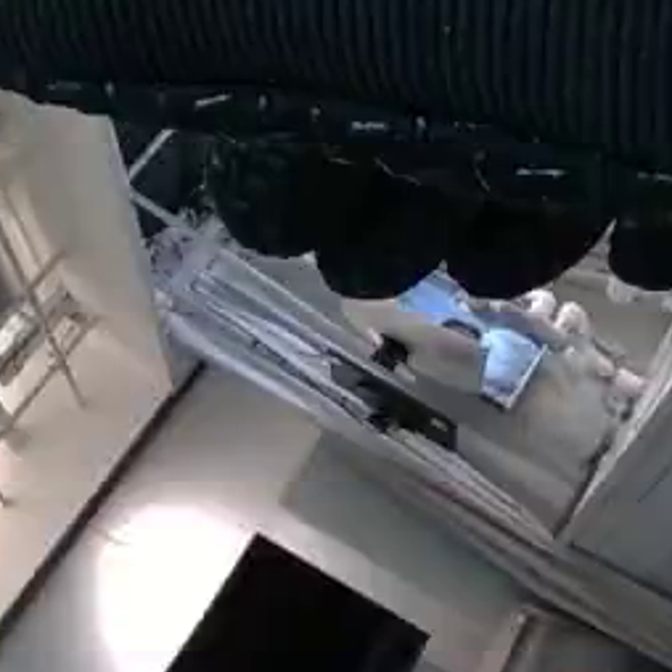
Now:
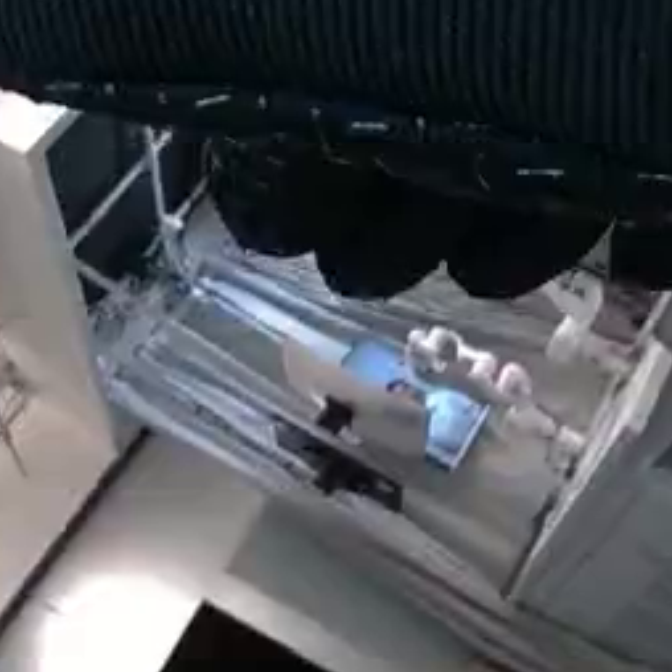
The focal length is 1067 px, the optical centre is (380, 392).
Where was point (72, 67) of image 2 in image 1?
on the gripper
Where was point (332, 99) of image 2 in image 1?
on the gripper
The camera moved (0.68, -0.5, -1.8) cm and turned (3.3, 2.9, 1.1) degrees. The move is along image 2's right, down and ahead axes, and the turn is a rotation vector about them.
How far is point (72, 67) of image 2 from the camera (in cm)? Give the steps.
In image 1: it moves with the camera, so can't triangulate
Estimated depth ≈ 8.8 cm
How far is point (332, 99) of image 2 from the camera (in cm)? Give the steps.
In image 1: it moves with the camera, so can't triangulate
Estimated depth ≈ 8.2 cm
